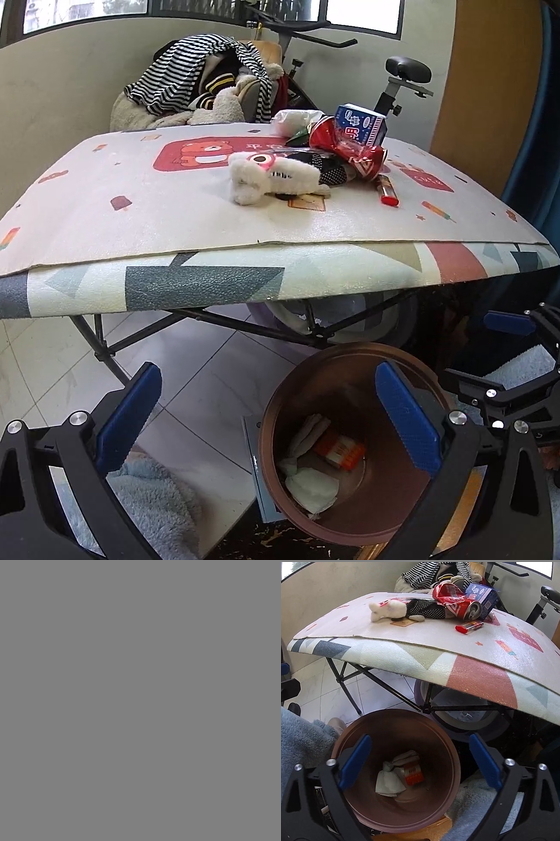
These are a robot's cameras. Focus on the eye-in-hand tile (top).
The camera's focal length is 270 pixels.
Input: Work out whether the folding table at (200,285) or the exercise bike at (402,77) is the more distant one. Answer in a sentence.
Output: Looking at the folding table at (200,285) and the exercise bike at (402,77), the one further back is the exercise bike.
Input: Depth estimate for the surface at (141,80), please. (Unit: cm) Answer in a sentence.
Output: The distance between the lens and the surface at (141,80) is 67.8cm.
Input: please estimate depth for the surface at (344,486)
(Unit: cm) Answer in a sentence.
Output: In this image, the depth of the surface at (344,486) is roughly 37.6cm.
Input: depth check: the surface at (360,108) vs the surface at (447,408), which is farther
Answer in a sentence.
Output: Of the surface at (360,108) and the surface at (447,408), the more remote from the camera is the surface at (360,108).
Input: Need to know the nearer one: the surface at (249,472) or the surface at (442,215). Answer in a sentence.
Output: Between the surface at (249,472) and the surface at (442,215), the lens is nearest to the surface at (442,215).
